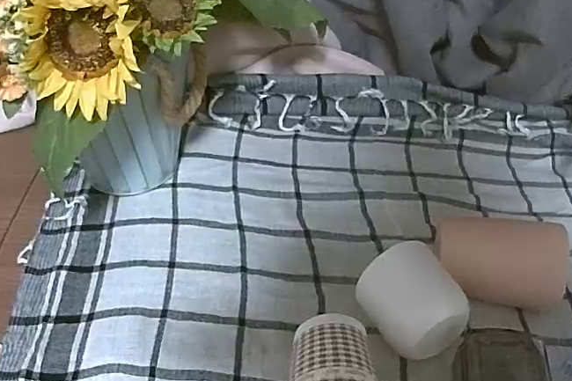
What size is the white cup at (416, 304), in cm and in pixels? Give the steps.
Physical size ~ 8.3 cm
Edges: (378, 255), (449, 347)
Size in pixels = sqrt((449 - 378)**2 + (347 - 255)**2) = 116 px
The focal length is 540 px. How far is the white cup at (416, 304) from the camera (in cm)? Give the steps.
Depth = focal length * physical size / size in pixels = 540 * 8.3 / 116 = 38.6 cm
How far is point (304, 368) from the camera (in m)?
0.32
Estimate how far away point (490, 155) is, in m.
0.56
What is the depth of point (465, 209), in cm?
48.9
